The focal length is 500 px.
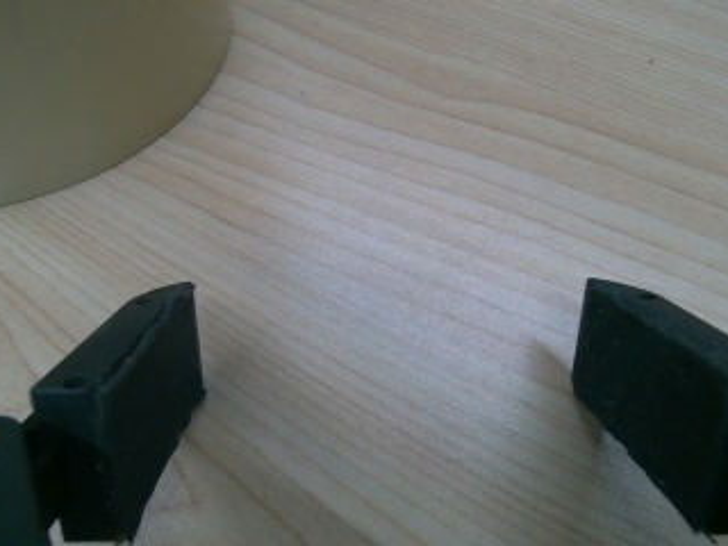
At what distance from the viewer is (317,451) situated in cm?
9.6

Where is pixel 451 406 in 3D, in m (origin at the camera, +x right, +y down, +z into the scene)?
(0.018, 0.027, 0.102)

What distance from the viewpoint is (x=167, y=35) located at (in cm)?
12.2

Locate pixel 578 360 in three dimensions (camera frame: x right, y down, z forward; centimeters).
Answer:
(4.0, 1.7, 9.4)

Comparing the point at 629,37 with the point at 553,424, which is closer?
the point at 553,424

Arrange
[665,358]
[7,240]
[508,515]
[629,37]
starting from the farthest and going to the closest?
[629,37] → [7,240] → [508,515] → [665,358]

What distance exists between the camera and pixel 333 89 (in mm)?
146

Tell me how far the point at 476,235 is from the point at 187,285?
70mm

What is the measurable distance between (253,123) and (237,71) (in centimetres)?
2.3

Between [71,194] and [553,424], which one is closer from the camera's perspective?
[553,424]

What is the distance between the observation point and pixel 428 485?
0.094 metres

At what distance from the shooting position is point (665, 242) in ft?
0.407

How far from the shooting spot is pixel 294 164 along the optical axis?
13.2 centimetres

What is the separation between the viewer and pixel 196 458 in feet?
0.310

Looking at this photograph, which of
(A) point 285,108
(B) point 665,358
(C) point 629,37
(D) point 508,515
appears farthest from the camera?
(C) point 629,37

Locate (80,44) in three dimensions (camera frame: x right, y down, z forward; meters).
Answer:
(-0.061, -0.050, 0.104)

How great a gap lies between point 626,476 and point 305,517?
62mm

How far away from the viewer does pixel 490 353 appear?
0.354 feet

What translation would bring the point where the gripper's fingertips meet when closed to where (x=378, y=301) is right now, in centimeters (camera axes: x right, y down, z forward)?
(-0.1, -0.2, 0.0)

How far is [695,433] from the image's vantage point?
65 millimetres

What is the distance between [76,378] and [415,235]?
0.082 meters

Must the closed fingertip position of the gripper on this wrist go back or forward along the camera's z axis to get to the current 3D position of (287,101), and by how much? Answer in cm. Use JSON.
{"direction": "forward", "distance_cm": 3.1}

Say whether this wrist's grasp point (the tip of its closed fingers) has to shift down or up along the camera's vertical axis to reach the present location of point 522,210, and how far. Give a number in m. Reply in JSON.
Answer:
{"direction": "up", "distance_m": 0.024}

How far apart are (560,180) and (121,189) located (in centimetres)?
11.5

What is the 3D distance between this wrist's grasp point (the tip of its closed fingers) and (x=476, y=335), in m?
0.021

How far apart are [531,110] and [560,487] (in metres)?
0.102

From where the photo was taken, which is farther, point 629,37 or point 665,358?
point 629,37
